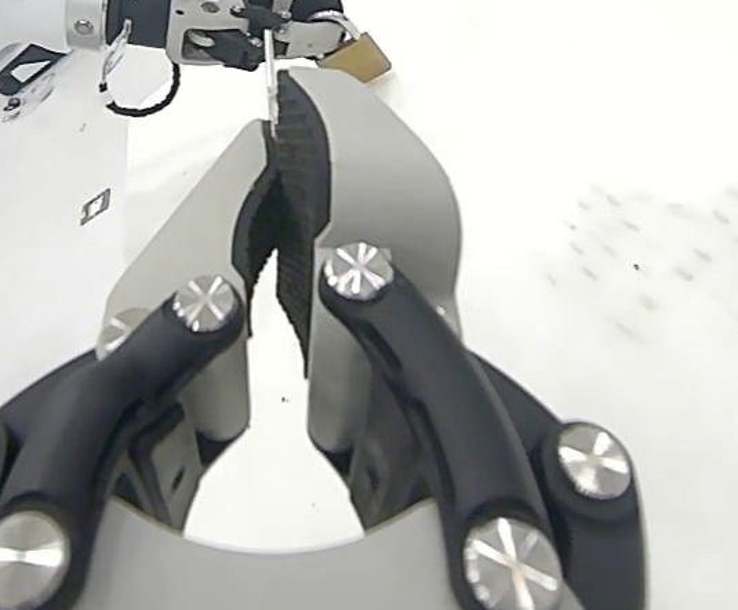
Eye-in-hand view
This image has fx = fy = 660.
Please report the distance between the lens and pixel <248, 97>. No need to be exact. Write numbers in words.

fifty-seven centimetres

Which sits further from the lens, pixel <144, 163> or pixel <116, 518>?

pixel <144, 163>

What's the range from the camera to pixel <345, 31>? No need to be exact. Write numbers in words.

forty-four centimetres

How far off is pixel <64, 249> from whoever took this picture? No need to be exact. Write numbers in words.

two hundred thirty-nine centimetres

Which is closest to the camera between pixel <338, 21> and pixel <698, 204>?

pixel <698, 204>

Calculate the distance from pixel <116, 518> to pixel <338, 21>. No need to be exact. Write numbers in words.

forty-two centimetres

